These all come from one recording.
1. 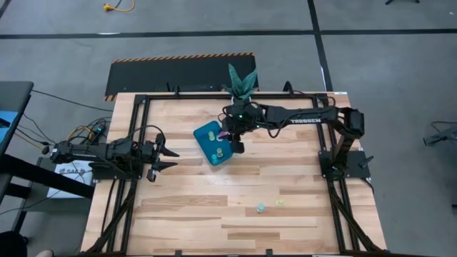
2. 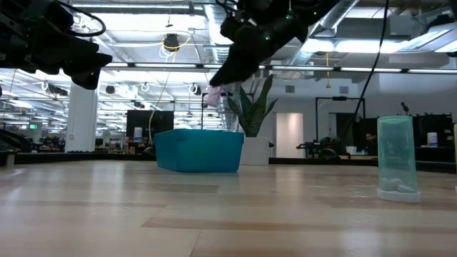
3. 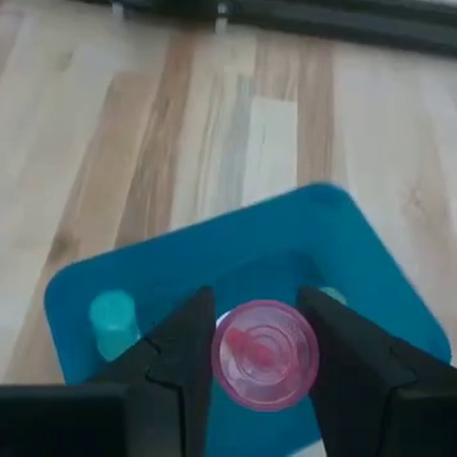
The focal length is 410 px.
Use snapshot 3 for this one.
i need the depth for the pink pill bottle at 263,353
82 mm or so.

